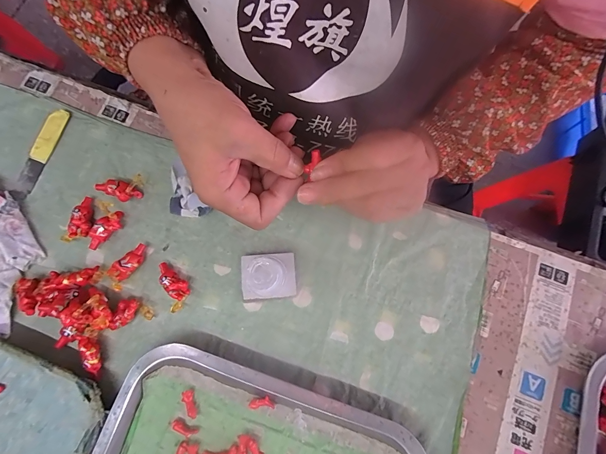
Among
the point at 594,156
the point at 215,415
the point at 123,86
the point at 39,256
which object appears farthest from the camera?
the point at 123,86

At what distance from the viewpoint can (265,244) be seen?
11.93 inches

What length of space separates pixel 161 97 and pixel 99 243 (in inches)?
6.83

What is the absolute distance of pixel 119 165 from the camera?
0.32 m

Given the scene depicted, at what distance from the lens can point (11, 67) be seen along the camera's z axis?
34.1 centimetres

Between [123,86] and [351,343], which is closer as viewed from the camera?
[351,343]

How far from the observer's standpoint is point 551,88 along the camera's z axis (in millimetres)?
276

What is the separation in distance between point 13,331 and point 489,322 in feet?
1.45

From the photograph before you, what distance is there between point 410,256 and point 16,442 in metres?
0.38

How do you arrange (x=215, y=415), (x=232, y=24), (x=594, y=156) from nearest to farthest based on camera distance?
1. (x=232, y=24)
2. (x=215, y=415)
3. (x=594, y=156)

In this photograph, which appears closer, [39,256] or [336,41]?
[336,41]

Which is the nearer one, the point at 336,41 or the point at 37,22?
the point at 336,41

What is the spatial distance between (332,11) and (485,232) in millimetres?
243

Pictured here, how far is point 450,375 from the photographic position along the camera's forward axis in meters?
0.28

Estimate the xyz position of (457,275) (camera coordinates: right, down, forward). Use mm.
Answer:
(149, 47, 295)

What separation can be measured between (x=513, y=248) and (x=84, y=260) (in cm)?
42.3

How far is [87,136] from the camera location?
1.070ft

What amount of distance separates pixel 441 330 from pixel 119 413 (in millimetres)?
287

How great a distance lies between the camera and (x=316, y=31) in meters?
0.22

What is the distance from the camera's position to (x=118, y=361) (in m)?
0.28

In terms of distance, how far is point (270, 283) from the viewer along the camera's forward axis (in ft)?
0.82

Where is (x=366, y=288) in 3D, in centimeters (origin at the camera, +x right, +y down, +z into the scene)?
(6.0, 5.9, 29.2)

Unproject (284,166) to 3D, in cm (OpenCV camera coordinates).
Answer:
(-1.4, -4.7, 23.5)
